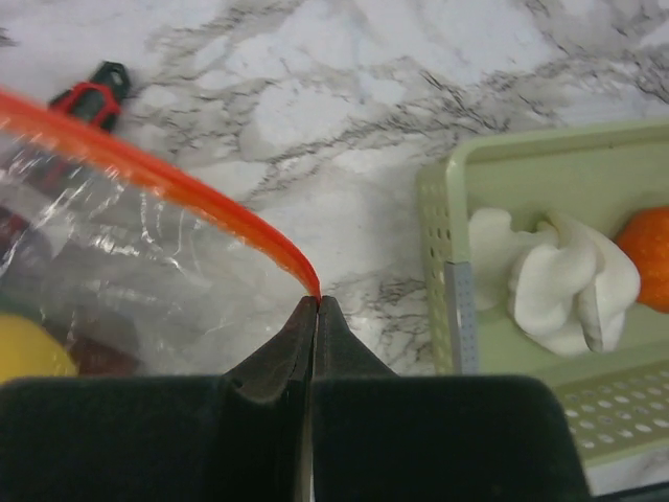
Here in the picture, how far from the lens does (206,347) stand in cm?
28.5

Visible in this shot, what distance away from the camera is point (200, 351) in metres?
0.285

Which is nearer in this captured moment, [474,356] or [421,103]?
[474,356]

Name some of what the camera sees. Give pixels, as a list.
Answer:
- zipper (179, 178)
- green basket (439, 263)

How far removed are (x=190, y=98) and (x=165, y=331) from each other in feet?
0.509

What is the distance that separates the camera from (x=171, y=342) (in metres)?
0.280

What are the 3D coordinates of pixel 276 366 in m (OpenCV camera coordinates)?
(-0.013, 0.023, 0.085)

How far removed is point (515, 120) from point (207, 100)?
0.224m

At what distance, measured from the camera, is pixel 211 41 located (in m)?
0.262

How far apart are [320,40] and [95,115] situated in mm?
150

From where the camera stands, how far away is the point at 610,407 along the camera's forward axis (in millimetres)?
316

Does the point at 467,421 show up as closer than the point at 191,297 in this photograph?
Yes

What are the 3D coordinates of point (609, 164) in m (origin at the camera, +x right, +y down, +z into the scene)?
(0.218, -0.071, 0.325)

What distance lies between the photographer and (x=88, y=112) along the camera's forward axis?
239 mm

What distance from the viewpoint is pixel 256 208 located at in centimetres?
27.9

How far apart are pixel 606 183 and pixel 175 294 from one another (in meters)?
0.340

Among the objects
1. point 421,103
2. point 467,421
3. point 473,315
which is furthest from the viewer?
point 421,103

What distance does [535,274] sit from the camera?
0.827 ft
